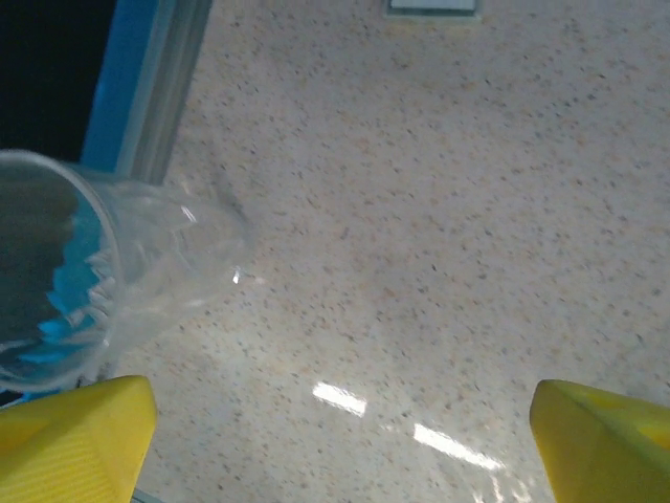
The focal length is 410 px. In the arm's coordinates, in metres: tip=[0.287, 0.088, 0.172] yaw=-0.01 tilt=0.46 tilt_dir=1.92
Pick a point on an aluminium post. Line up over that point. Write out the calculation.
Aluminium post: pixel (157, 94)
Going straight down, the gripper lands at: (386, 295)
Error right in the image ≈ -0.158 m
Error up in the image ≈ 0.133 m
Image right, in the arm's axes = (cos(yaw), sin(yaw)) = (cos(-0.01), sin(-0.01)) = (1.000, -0.010)
Image up, in the arm's axes = (-sin(yaw), cos(yaw)) = (0.010, 1.000)
Move = error right × image right + error up × image up = -0.158 × (1.000, -0.010) + 0.133 × (0.010, 1.000) = (-0.157, 0.135) m
Goal = tip + move = (0.287, 0.088) + (-0.157, 0.135) = (0.130, 0.223) m
Length of the move = √((-0.157)² + 0.135²) = 0.207 m
Already lined up (within 0.02 m)? 0.207 ≥ 0.02, so no
